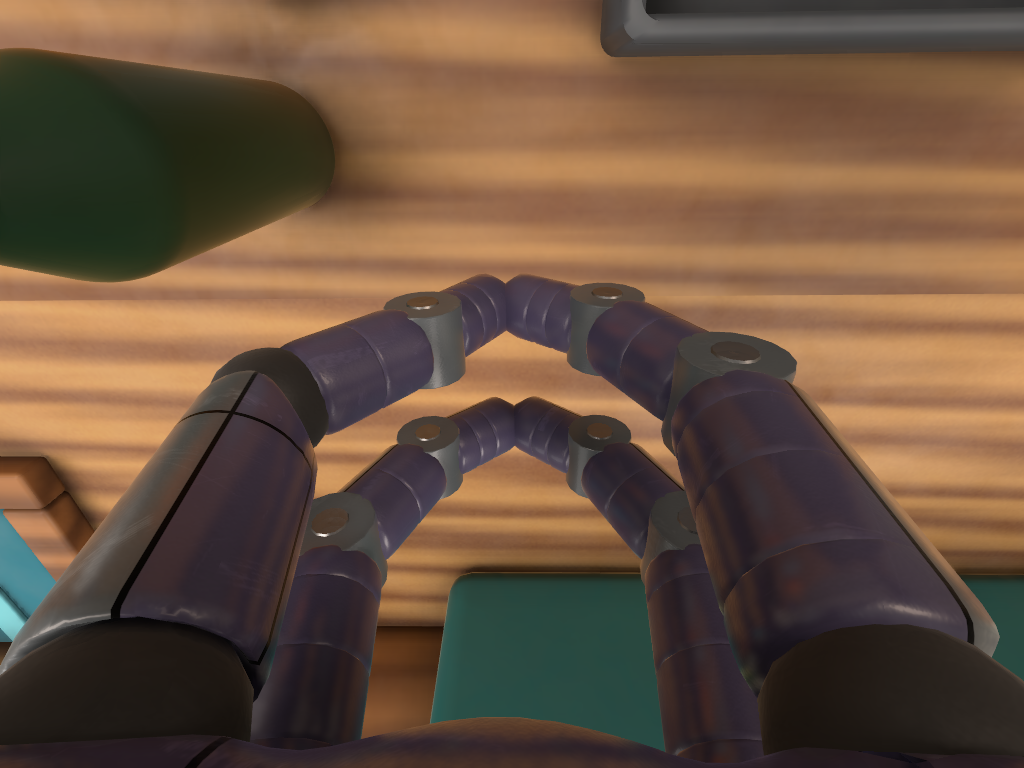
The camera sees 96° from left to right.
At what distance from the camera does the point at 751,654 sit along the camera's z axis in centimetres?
4.8

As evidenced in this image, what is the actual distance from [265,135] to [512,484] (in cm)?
26.8

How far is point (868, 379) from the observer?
1.008ft

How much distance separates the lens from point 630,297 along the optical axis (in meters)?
0.117

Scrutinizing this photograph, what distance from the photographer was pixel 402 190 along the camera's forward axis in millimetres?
252

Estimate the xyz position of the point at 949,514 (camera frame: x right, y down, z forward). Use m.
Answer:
(0.348, 0.104, 0.368)

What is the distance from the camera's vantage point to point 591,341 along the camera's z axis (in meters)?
0.113

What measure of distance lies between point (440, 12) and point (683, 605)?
0.256 metres

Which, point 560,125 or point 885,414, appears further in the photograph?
point 885,414

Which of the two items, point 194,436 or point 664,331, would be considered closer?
point 194,436

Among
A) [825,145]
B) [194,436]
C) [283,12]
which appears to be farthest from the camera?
[825,145]

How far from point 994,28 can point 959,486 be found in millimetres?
325

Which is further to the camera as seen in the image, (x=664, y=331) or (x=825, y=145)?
(x=825, y=145)

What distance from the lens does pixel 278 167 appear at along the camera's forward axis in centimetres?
18.3

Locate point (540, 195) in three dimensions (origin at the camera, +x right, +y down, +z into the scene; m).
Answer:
(0.016, -0.103, 0.252)

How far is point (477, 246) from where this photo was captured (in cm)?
26.7

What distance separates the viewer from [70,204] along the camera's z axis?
0.361 ft

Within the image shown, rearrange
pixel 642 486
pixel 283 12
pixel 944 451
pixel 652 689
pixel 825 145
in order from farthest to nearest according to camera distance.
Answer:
pixel 944 451
pixel 652 689
pixel 825 145
pixel 283 12
pixel 642 486

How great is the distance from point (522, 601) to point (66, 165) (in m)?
0.364

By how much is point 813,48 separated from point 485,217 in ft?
0.538

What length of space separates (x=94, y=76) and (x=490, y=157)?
0.535 feet

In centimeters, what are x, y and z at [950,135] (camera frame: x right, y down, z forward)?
(22.4, -12.7, 23.5)

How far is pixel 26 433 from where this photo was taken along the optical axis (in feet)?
1.113
